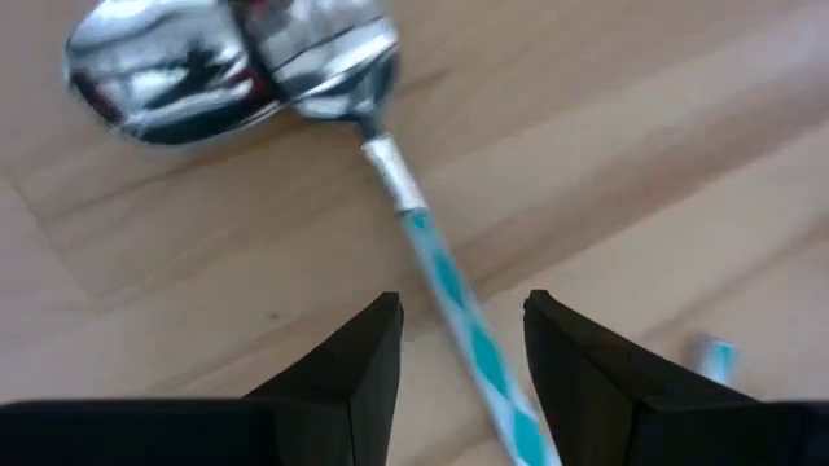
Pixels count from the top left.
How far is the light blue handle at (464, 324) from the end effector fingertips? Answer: 2.2 centimeters
